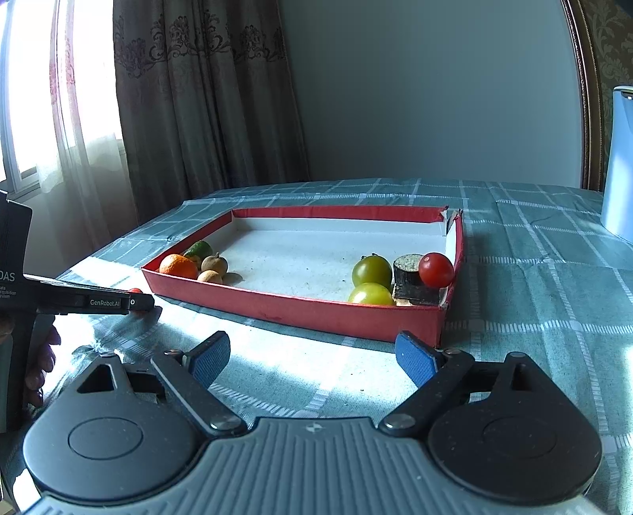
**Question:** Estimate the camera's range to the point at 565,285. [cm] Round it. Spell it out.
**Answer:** twenty centimetres

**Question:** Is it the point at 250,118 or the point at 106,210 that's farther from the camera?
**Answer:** the point at 250,118

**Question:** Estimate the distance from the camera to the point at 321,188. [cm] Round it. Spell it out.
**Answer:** sixty-two centimetres

